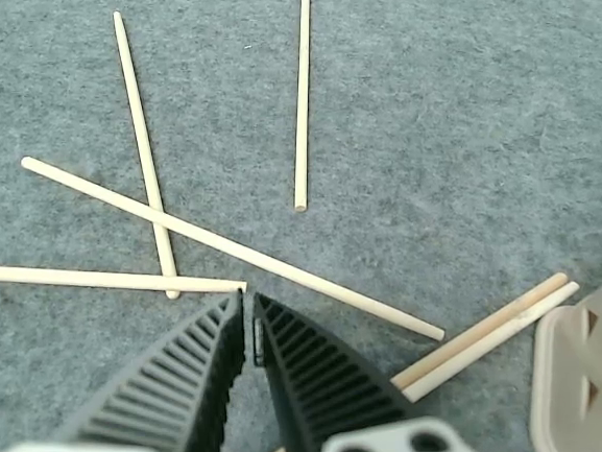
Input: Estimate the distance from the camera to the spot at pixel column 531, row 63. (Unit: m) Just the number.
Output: 0.297
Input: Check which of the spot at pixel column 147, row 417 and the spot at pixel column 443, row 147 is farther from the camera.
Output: spot at pixel column 443, row 147
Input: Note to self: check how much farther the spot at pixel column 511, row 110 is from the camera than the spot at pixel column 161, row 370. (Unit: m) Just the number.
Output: 0.176
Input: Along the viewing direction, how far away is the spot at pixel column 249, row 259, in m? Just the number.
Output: 0.200
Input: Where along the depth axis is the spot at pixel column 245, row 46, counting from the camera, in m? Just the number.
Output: 0.277
